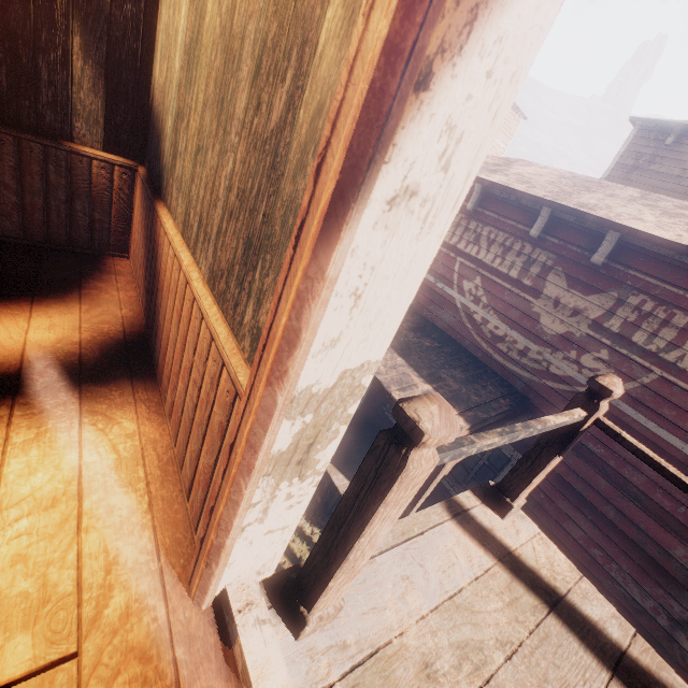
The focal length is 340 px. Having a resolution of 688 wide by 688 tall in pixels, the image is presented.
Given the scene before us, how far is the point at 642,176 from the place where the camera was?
11.4 m

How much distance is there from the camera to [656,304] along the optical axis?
468 centimetres

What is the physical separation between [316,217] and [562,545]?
6.96 m

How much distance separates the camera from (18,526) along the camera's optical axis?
125 cm

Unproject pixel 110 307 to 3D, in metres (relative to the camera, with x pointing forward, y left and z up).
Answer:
(2.53, 1.72, 0.27)

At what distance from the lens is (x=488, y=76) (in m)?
0.61

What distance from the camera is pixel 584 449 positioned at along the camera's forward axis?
531 centimetres

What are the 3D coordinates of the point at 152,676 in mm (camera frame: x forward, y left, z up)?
(1055, 588, -1020)

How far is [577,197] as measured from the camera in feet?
18.8

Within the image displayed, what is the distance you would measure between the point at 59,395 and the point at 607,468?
648cm

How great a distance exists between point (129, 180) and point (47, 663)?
10.5 feet

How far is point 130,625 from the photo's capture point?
1.13 metres

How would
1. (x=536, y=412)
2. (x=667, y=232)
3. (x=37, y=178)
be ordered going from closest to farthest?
1. (x=37, y=178)
2. (x=667, y=232)
3. (x=536, y=412)

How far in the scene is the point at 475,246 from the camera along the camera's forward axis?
269 inches

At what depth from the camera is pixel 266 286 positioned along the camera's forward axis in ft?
3.31

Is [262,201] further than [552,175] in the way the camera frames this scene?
No

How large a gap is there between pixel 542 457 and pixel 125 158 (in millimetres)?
3901

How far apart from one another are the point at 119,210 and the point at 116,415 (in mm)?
2140

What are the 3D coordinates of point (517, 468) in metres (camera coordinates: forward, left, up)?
(2.32, -1.17, -0.84)

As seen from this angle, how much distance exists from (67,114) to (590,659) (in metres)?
4.77

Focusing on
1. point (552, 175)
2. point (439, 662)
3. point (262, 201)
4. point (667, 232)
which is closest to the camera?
point (262, 201)

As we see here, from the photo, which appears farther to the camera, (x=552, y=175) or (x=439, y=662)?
(x=552, y=175)

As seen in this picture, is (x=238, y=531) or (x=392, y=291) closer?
(x=392, y=291)
